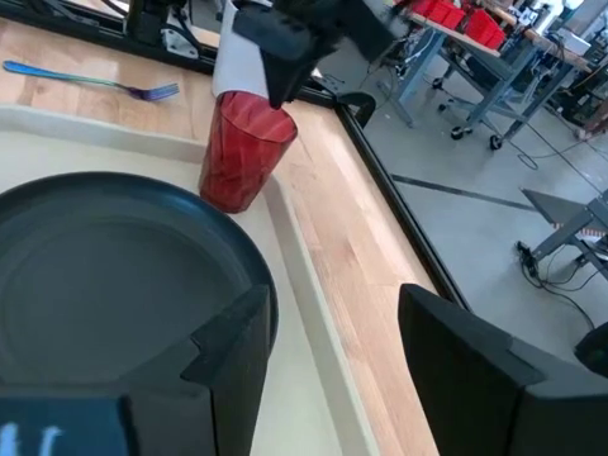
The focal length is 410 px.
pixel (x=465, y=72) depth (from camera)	340 cm
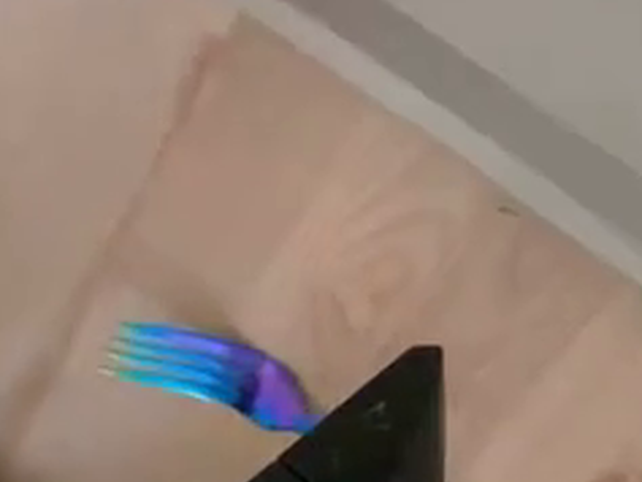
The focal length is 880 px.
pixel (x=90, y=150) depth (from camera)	31 cm
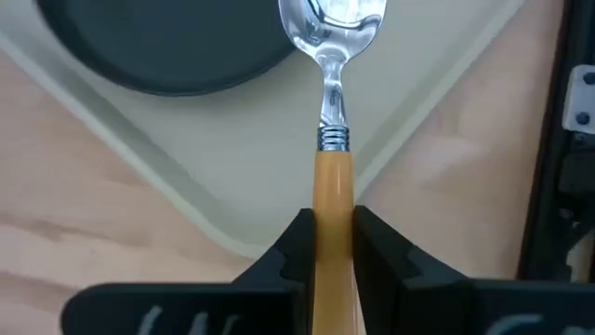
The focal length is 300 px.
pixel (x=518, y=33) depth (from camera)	25 cm
